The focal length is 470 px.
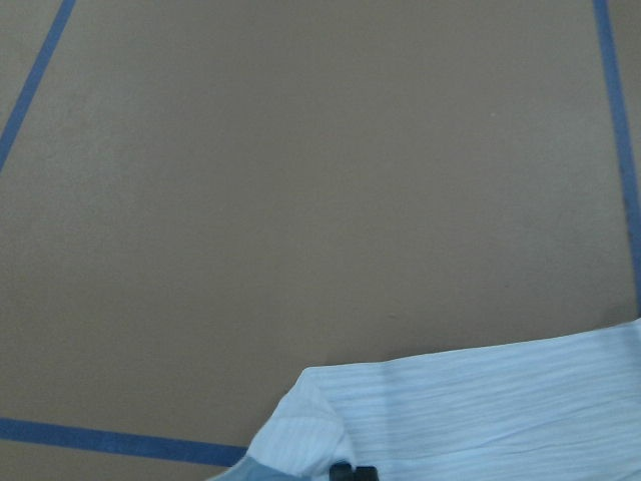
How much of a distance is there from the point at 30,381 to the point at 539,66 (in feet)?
1.230

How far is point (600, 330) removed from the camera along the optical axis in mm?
257

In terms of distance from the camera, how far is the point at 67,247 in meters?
0.275

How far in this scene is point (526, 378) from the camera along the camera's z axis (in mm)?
246

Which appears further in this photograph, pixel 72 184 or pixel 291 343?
pixel 72 184

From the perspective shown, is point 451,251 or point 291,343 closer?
point 291,343

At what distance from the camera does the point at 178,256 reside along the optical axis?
0.273m

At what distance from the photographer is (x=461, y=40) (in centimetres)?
33.6

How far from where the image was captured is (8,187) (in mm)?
291

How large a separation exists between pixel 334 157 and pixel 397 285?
9.2cm

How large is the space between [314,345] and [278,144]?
131 millimetres

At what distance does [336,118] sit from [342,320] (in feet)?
0.445

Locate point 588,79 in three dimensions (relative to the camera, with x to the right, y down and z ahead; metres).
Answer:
(0.186, -0.114, 0.323)

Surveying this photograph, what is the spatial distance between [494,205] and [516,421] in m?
0.124

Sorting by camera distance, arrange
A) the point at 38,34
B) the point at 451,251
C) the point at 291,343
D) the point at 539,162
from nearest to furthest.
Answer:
the point at 291,343 < the point at 451,251 < the point at 539,162 < the point at 38,34

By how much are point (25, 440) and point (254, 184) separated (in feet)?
0.602

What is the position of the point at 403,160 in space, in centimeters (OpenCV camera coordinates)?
(5.2, -5.3, 29.8)

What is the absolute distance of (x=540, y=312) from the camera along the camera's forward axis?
26.1cm

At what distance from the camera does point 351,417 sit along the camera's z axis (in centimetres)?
23.7

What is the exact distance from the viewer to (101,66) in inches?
12.89

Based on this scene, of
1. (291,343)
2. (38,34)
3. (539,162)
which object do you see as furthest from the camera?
(38,34)

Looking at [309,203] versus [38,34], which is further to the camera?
[38,34]

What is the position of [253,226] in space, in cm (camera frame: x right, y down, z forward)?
(-4.0, -1.0, 28.1)
